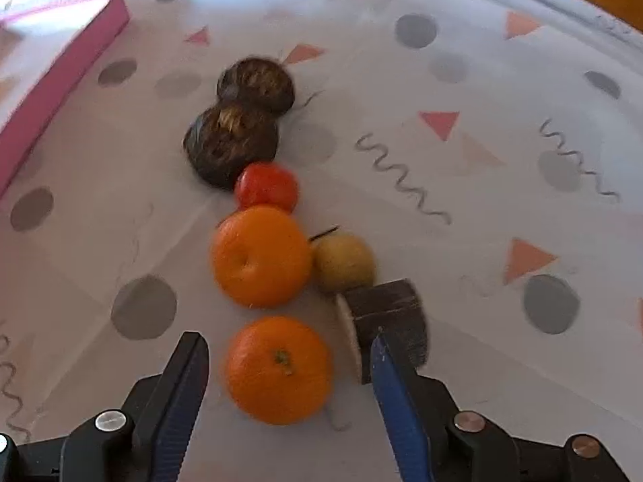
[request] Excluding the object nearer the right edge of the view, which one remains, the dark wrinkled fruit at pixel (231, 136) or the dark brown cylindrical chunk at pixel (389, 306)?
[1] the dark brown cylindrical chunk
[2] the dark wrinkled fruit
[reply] 2
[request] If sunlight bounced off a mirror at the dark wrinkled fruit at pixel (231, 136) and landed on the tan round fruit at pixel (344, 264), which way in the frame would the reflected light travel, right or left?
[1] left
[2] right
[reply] 2
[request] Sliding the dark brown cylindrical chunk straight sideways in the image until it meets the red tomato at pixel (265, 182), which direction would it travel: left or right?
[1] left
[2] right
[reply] 1
